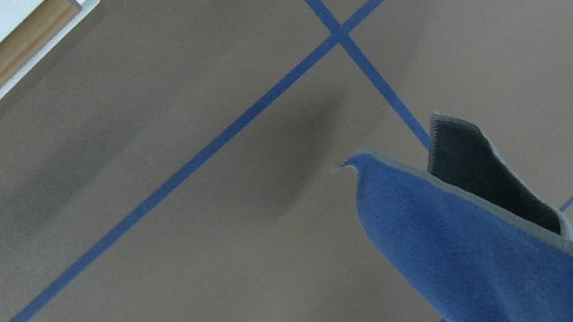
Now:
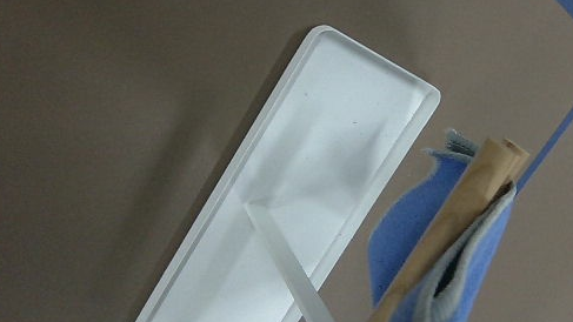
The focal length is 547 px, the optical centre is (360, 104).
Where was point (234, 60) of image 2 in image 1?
out of view
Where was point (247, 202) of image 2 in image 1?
out of view
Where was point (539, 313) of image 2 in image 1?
[249, 308]
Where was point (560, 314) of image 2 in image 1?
[279, 319]
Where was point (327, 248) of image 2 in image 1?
out of view
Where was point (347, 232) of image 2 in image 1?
out of view
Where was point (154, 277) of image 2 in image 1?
out of view
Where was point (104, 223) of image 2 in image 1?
out of view
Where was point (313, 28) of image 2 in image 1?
out of view
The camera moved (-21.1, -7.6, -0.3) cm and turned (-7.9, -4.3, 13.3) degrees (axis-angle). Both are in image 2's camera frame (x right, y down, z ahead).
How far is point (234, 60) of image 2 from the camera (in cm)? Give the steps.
Same point in image 1: out of view, so can't triangulate
Estimated depth ≈ 29.1 cm
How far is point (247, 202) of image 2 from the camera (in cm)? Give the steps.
Same point in image 1: out of view, so can't triangulate
Estimated depth ≈ 33.3 cm
